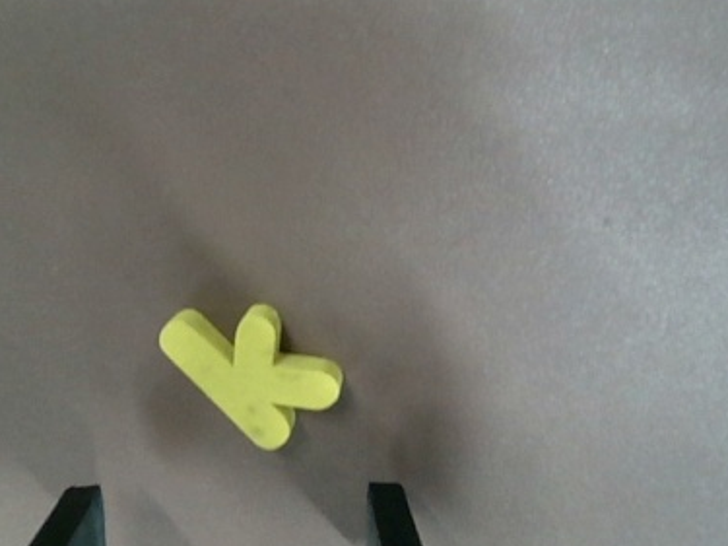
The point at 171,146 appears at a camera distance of 0.144 meters.
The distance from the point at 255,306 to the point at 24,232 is 0.051 meters.
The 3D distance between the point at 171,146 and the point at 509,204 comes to 0.066 meters.
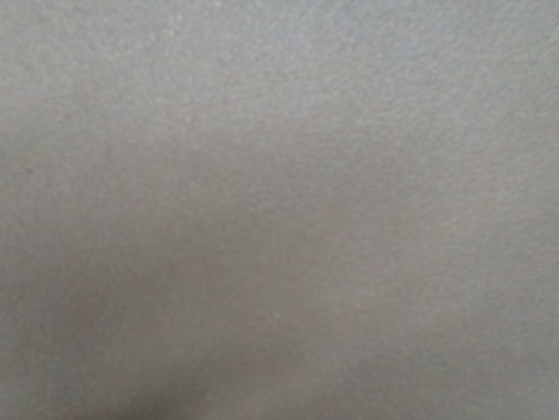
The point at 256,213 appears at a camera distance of 0.137 meters.
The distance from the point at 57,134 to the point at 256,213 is 0.035 meters.
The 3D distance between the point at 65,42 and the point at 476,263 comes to 0.079 meters.
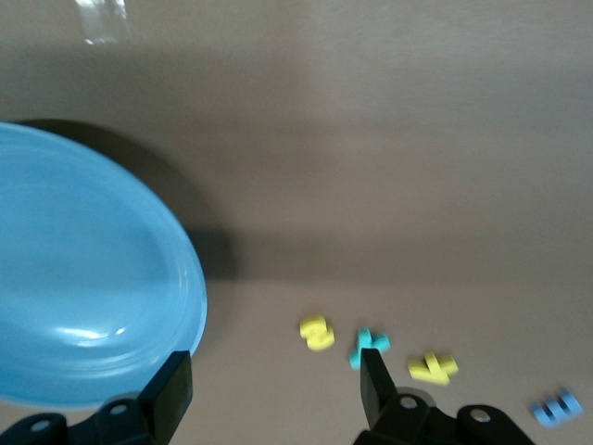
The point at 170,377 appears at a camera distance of 0.130 meters.
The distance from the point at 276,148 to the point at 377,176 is 0.063 meters.
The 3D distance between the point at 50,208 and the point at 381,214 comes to 0.202 meters.
